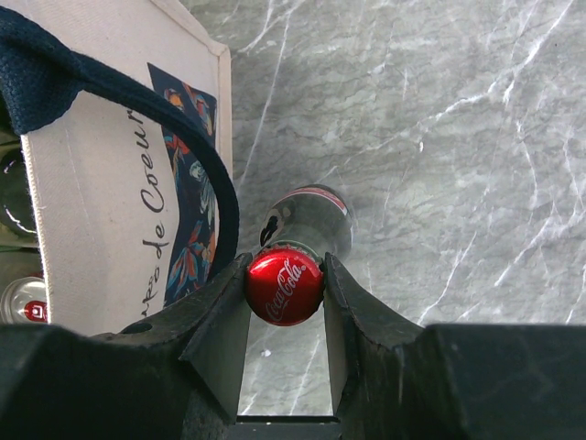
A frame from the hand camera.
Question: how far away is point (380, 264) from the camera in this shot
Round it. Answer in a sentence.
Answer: It's 36 cm away.

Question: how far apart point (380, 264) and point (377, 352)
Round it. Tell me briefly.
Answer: Roughly 33 cm in a straight line.

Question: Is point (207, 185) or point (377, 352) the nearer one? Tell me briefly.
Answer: Point (377, 352), I think.

